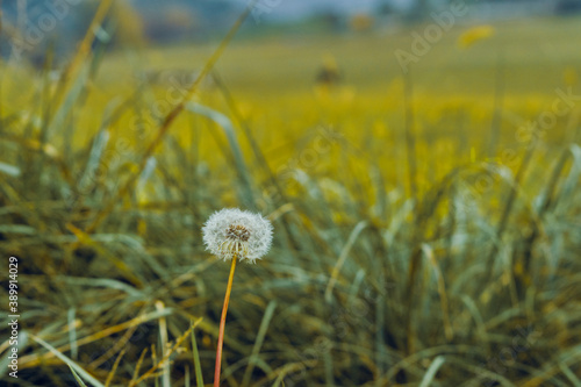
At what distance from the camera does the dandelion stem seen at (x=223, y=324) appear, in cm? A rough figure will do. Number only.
58

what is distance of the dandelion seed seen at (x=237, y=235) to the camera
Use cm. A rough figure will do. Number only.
59

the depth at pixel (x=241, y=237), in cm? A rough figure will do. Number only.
59

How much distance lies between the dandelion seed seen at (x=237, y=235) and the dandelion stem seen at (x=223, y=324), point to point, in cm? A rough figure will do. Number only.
6

